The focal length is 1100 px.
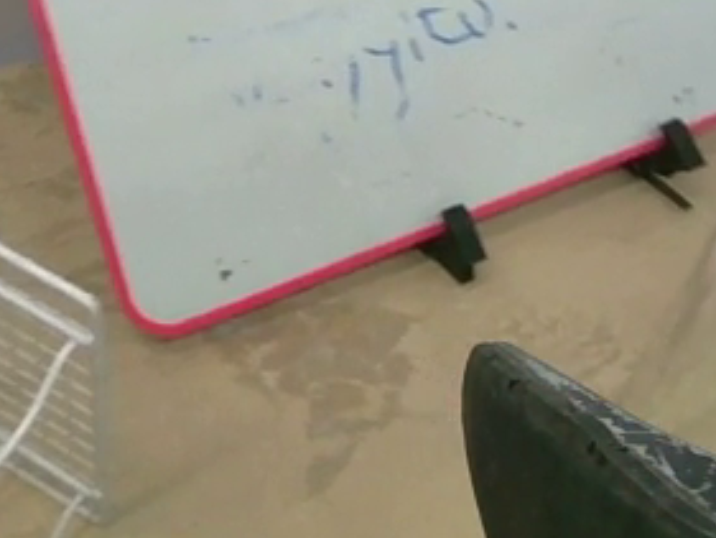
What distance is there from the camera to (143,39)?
1.597 ft

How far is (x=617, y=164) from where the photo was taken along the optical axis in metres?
0.663

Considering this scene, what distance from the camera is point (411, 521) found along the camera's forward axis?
19.28 inches

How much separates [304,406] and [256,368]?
0.031m

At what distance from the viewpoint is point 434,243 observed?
591 millimetres

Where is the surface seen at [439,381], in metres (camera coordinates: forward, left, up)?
(0.542, -0.036, -0.053)

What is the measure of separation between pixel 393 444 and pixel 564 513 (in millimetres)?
400

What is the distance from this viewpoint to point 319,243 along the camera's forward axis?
0.543 meters

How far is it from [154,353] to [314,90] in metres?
0.149

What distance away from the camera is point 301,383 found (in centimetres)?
52.8

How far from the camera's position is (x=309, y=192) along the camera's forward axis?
1.762 ft

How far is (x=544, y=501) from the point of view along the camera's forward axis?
0.123 metres

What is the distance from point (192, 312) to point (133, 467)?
0.078 metres

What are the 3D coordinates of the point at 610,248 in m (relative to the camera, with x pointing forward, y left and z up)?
(0.624, -0.133, 0.012)

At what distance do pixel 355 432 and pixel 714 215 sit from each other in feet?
0.874

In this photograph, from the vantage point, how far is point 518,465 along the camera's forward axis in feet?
0.429

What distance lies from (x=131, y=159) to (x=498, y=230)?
0.221 m

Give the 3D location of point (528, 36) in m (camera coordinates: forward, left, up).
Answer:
(0.591, -0.088, 0.123)
